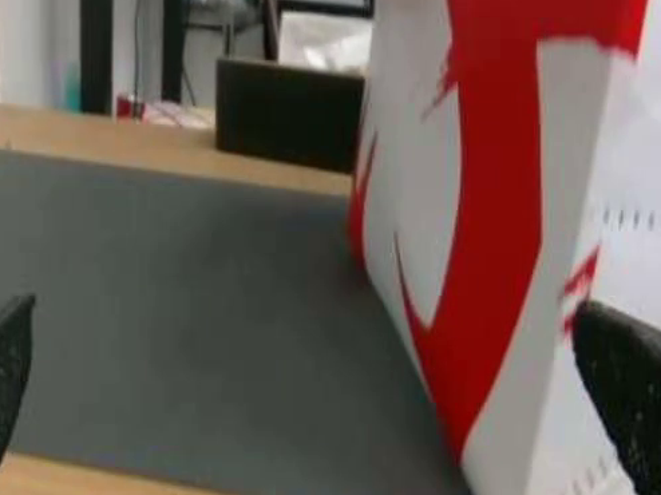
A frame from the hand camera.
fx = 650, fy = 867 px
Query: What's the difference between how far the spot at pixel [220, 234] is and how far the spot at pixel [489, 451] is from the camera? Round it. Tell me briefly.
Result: Close to 0.26 metres.
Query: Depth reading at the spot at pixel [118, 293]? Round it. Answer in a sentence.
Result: I'd say 0.38 metres.
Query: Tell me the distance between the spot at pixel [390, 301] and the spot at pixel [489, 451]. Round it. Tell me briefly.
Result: Estimated: 0.13 metres.
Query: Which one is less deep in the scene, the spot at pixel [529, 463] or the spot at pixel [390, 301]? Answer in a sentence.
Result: It looks like the spot at pixel [529, 463] is nearer.
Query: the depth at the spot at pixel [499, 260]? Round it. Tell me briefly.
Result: 0.23 metres.
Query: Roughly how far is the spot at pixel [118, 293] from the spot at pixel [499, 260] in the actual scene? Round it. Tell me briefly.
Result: Somewhere around 0.23 metres.
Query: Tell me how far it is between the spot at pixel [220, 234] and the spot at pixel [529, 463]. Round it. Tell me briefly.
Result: Estimated: 0.32 metres.
